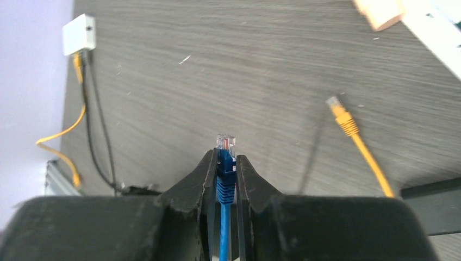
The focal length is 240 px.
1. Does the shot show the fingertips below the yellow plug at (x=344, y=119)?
Yes.
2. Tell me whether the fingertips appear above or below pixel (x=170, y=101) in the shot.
Below.
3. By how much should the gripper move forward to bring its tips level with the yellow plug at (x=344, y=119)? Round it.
Approx. 8 cm.
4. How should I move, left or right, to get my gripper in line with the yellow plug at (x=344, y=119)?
Right.
